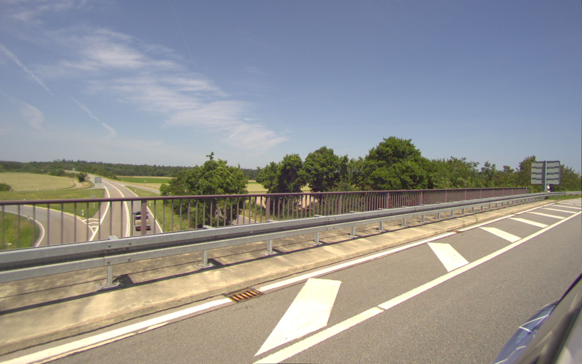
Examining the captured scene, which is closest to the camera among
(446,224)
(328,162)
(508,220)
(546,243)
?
(546,243)

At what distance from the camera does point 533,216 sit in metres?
13.2

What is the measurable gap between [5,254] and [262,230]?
26.9 meters

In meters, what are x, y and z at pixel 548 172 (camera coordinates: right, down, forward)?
(29.32, -0.70, 33.79)

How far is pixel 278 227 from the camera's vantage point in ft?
148

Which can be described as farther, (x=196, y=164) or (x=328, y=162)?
(x=328, y=162)

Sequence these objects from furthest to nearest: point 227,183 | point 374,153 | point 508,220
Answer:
point 374,153, point 227,183, point 508,220

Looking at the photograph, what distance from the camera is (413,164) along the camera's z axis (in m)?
38.7

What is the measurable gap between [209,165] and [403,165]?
82.7ft

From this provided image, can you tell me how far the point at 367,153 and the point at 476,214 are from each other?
131 feet

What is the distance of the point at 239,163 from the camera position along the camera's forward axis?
34482 mm

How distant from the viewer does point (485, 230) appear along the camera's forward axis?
9313 mm

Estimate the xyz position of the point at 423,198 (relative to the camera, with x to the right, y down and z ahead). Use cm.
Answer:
(555, 79, 1221)

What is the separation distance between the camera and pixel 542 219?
12027 mm

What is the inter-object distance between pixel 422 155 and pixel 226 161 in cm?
2750

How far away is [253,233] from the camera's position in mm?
40888

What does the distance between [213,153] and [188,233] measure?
10.4 meters

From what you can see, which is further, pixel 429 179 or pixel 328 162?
pixel 328 162

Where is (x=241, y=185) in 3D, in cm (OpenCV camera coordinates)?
(-500, 75, 3281)

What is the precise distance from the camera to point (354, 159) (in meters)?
54.5

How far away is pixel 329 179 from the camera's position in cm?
5118

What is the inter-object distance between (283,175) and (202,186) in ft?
65.8
